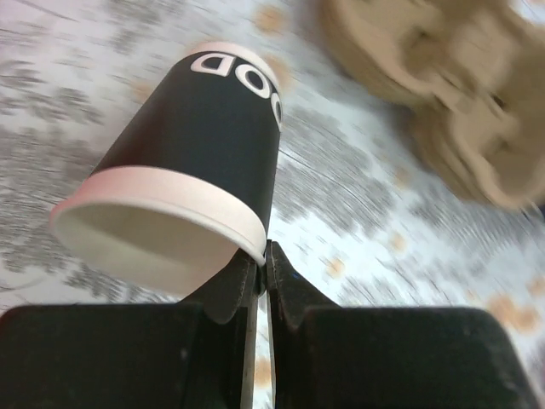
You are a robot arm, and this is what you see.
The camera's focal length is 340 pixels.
Between the point at column 43, row 207 and the point at column 349, row 117, the one lying at greater depth is the point at column 349, row 117.
Of the point at column 490, row 36 and the point at column 382, row 200, the more remote from the camera is the point at column 382, row 200.
The camera's distance to the point at column 57, row 66 comes out to 21.7 centimetres.
Looking through the camera, the point at column 301, row 205 is about 27.4 centimetres away.
The point at column 100, row 273 sits 25.0 centimetres from the camera.
